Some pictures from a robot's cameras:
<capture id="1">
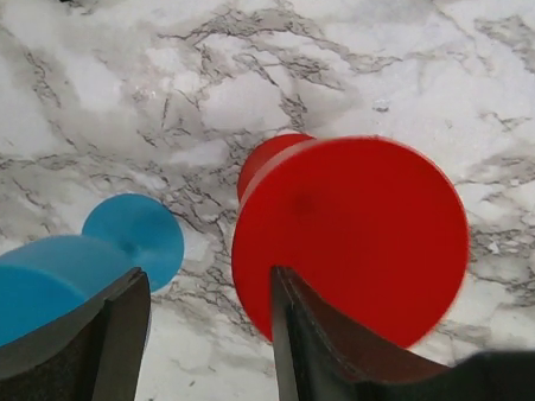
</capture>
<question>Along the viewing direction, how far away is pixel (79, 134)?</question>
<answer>31.2 cm.</answer>
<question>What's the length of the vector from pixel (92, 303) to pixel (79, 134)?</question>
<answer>23.5 cm.</answer>
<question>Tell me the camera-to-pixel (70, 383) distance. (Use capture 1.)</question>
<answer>7.0 cm.</answer>
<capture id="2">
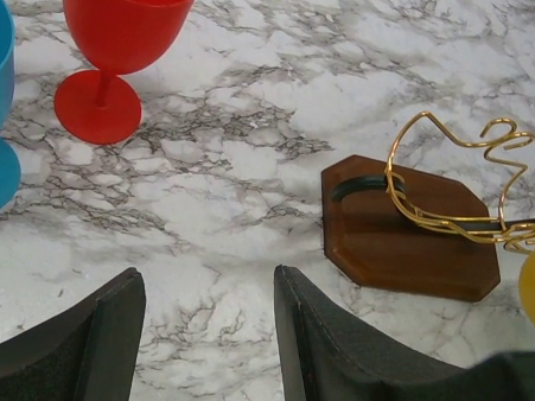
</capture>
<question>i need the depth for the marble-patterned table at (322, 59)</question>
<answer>54.5 cm.</answer>
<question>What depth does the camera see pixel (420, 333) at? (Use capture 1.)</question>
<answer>17.0 cm.</answer>
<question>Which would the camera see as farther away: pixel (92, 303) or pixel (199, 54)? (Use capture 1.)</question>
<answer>Pixel (199, 54).</answer>
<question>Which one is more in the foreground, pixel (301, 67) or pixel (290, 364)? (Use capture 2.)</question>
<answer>Pixel (290, 364).</answer>
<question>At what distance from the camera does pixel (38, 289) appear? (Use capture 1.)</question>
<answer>16.0 cm.</answer>
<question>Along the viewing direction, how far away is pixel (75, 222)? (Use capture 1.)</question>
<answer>32.2 cm.</answer>
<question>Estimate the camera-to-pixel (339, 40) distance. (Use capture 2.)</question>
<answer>57.1 cm.</answer>
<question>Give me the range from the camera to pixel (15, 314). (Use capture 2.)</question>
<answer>31.2 cm.</answer>
